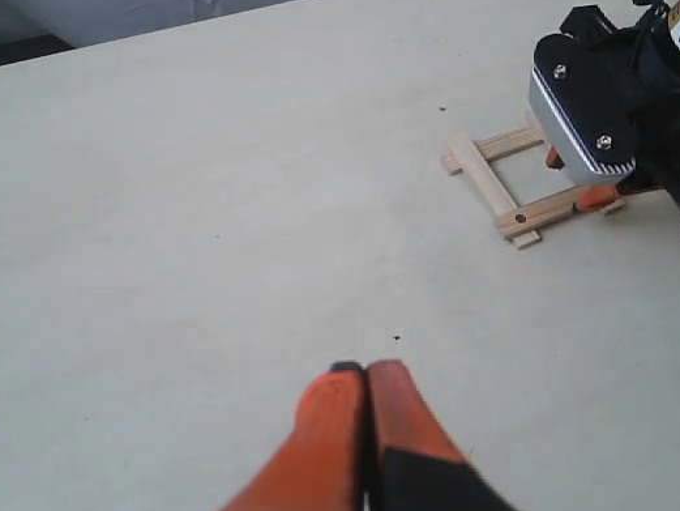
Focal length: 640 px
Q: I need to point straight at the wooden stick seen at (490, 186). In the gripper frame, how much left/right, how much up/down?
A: 3.9 inches to the right, then 2.7 inches down
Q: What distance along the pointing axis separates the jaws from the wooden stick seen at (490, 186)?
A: 15.1 inches
